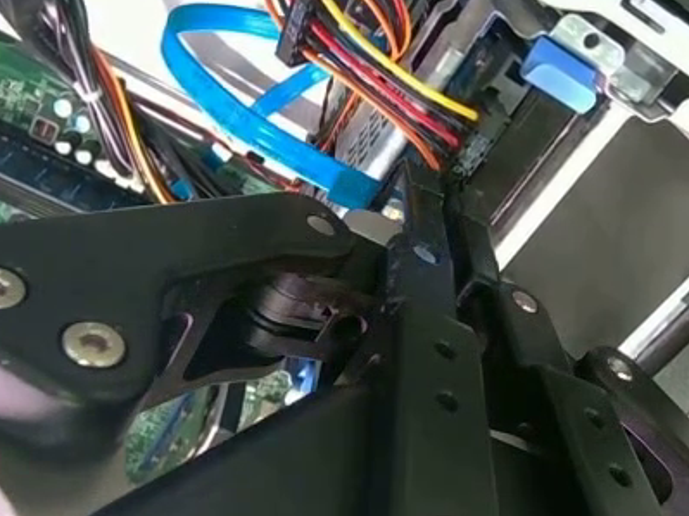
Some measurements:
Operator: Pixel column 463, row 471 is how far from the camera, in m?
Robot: 0.074 m
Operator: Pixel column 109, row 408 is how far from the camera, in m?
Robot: 0.071 m
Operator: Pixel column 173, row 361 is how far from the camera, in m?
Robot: 0.098 m
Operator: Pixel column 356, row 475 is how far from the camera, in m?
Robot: 0.077 m
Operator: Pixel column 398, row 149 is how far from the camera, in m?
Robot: 0.173 m
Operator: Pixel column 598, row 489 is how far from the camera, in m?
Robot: 0.081 m
